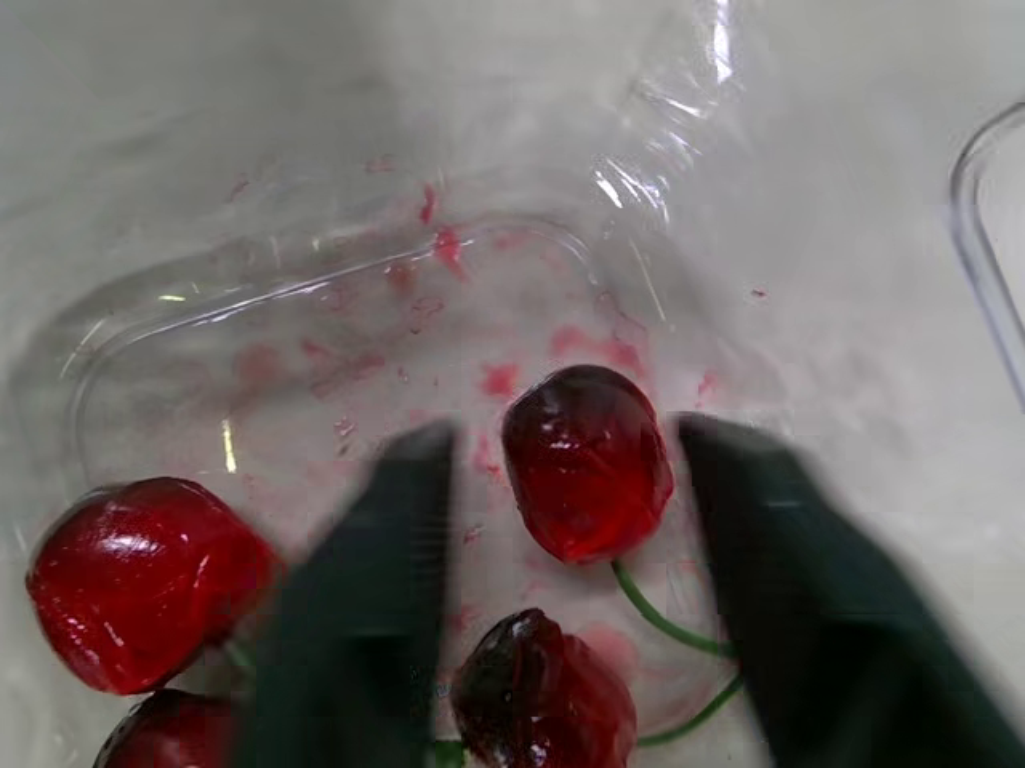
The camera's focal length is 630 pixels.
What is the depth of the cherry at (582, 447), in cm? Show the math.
Physical size ~ 3.0 cm
Edges: (559, 369), (616, 556)
Size in pixels = sqrt((616 - 559)**2 + (556 - 369)**2) = 195 px
Distance = focal length * physical size / size in pixels = 630 * 3.0 / 195 = 9.7 cm
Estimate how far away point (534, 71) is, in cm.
12.4
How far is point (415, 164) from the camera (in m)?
0.123
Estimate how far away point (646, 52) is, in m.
0.124
